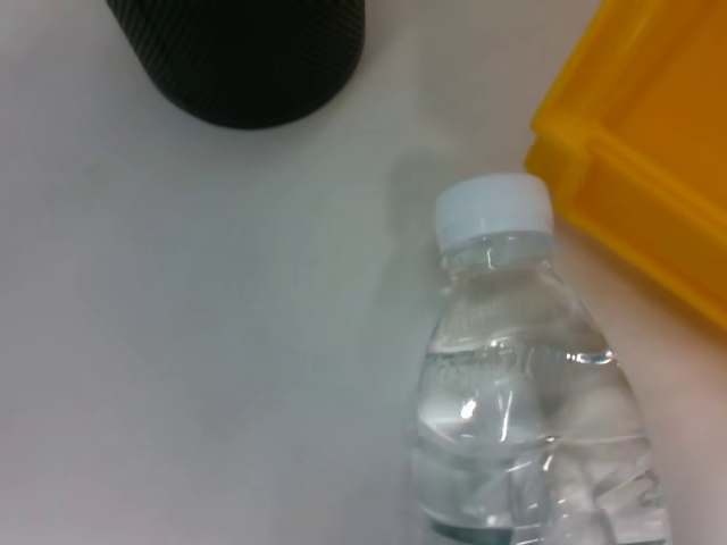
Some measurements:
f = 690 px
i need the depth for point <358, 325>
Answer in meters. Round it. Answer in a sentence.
I'd estimate 0.21 m.

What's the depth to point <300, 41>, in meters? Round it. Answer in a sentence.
It's 0.20 m away.

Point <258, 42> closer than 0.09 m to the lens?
no

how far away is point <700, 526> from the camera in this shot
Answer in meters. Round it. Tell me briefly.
Somewhere near 0.20 m.

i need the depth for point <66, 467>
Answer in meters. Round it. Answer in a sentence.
It's 0.20 m away.

